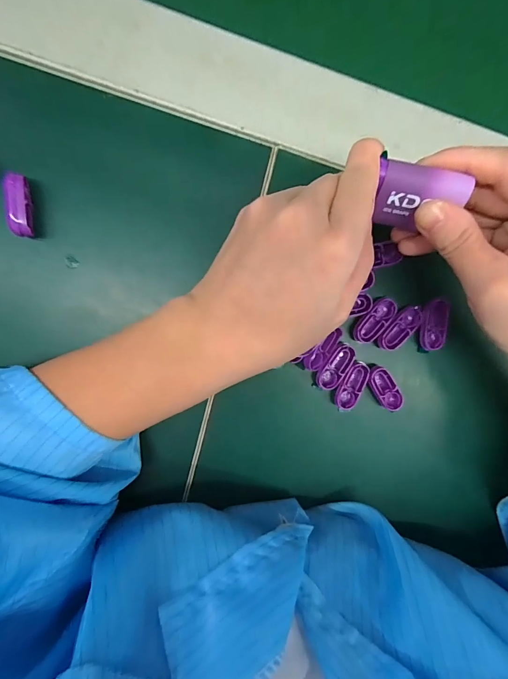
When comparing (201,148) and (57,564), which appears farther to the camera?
(201,148)

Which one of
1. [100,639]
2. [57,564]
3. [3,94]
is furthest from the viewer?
[3,94]

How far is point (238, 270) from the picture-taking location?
0.531 ft

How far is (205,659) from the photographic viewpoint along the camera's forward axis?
138 mm

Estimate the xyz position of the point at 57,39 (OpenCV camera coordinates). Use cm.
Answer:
(-11.0, -16.6, 21.5)

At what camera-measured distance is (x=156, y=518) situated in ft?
0.63

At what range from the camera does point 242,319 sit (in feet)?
0.53

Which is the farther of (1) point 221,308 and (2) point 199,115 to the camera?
(2) point 199,115

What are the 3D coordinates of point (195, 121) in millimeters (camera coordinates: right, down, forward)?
(-35, -128, 224)

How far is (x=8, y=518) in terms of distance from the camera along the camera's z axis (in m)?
0.14

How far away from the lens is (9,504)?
14.3cm

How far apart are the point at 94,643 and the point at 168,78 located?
0.948 feet

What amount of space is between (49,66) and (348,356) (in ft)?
0.81

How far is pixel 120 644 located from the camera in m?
0.14

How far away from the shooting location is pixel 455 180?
0.17 m

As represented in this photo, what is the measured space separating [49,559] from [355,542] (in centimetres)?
17.0

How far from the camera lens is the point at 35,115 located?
0.21m

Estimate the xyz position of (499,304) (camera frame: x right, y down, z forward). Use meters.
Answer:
(0.115, -0.015, 0.166)

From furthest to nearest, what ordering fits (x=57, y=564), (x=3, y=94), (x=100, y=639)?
(x=3, y=94) → (x=57, y=564) → (x=100, y=639)

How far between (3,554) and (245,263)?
6.08 inches

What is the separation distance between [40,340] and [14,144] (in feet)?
0.38

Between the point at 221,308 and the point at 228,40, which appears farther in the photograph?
the point at 228,40

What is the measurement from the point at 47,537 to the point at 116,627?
0.161ft
